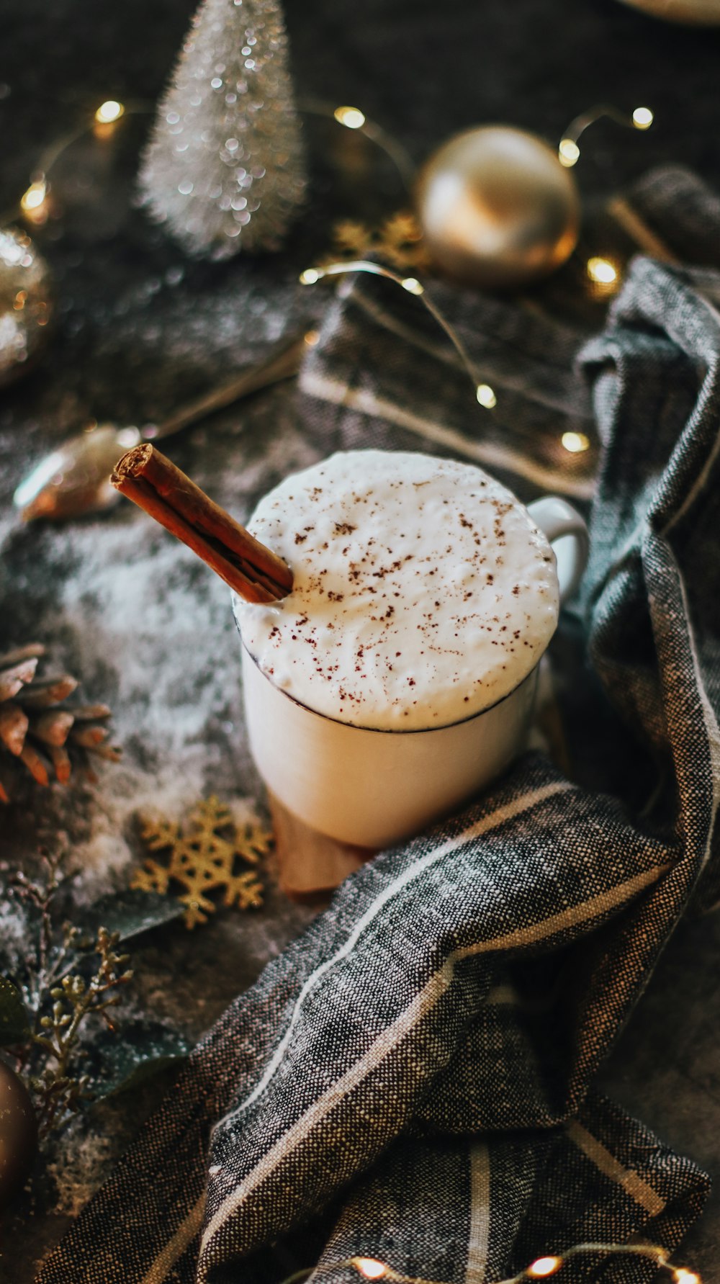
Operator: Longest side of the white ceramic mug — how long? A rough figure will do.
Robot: About 0.11 m.
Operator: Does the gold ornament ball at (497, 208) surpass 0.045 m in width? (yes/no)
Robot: yes
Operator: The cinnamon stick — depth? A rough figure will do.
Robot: 0.37 m or so.
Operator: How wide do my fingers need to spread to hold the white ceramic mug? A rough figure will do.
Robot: 0.07 m wide.
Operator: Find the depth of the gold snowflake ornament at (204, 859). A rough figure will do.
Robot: I'd estimate 0.44 m.
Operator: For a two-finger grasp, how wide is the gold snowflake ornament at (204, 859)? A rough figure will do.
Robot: 0.04 m or so.
